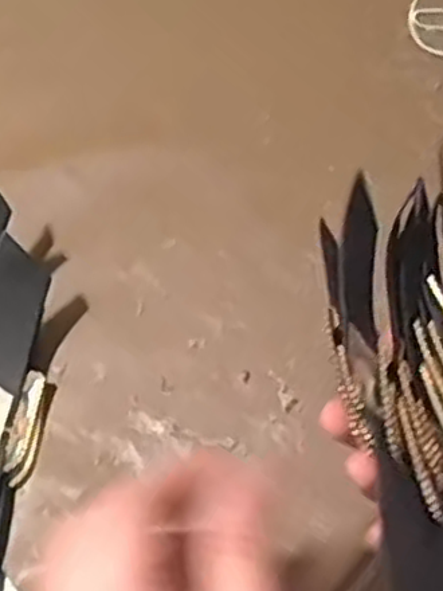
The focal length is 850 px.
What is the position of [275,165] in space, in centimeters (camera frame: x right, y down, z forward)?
(3.1, -7.4, 48.1)

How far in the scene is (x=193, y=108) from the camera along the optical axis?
499 mm

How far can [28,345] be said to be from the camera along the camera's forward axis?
1.404ft

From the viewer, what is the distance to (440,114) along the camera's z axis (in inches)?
19.36

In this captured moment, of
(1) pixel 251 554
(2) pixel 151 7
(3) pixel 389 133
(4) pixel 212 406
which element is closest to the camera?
(1) pixel 251 554

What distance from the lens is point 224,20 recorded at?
1.734 ft

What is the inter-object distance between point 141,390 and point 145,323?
0.118 feet

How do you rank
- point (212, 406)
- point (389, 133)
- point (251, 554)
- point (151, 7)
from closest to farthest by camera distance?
point (251, 554), point (212, 406), point (389, 133), point (151, 7)

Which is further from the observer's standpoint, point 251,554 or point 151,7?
point 151,7

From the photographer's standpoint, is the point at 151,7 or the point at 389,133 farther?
the point at 151,7

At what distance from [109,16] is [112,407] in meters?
0.264

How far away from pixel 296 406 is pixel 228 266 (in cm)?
8.4

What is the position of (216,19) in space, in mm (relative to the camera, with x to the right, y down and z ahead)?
(-4, -178, 532)

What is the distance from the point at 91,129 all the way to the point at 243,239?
121 mm

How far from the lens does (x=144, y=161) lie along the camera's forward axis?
0.489 meters

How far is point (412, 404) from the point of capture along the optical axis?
0.326 metres

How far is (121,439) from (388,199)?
0.188 metres

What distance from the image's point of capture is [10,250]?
41.8 centimetres

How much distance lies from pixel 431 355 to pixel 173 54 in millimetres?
278

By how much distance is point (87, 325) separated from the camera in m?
0.449

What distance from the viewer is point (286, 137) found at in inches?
19.27

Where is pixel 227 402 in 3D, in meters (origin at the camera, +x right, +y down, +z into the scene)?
(0.004, 0.050, 0.422)
